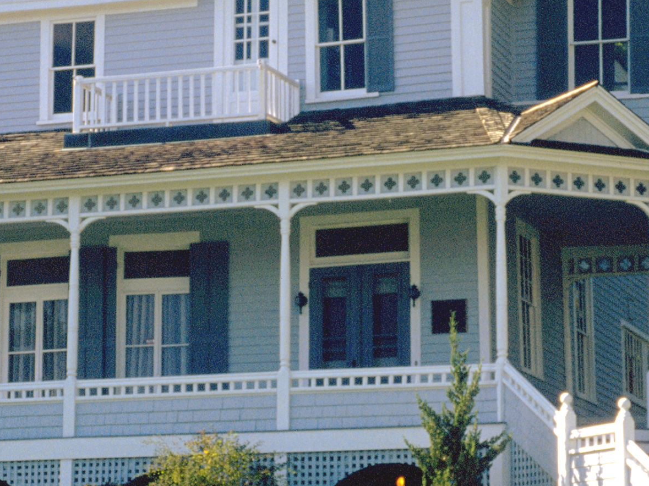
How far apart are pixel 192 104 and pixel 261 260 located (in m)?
2.33

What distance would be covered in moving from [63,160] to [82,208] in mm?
1183

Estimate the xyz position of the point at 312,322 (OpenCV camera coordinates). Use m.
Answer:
(-0.16, 1.06, 22.31)

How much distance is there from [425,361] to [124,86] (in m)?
5.94

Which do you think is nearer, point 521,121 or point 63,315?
point 521,121

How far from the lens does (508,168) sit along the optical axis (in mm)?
19438

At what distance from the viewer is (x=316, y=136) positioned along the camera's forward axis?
21.3 metres

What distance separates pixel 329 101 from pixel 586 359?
18.6 ft

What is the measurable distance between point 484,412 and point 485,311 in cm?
229

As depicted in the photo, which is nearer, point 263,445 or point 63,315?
point 263,445

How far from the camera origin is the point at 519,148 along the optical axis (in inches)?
758

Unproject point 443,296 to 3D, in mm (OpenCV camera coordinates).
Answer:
(1538, 683, 21641)

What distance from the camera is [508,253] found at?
2207cm

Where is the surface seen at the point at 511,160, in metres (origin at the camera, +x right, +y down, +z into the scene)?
(2.15, -0.95, 19.39)

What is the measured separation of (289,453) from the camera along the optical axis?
19797 millimetres

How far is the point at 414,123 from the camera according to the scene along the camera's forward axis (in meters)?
21.4

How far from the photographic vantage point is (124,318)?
76.1 ft

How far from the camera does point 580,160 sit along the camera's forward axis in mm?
19574

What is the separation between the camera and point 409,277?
71.8 feet

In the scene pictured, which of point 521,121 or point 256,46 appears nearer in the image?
point 521,121

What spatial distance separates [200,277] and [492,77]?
4874 mm
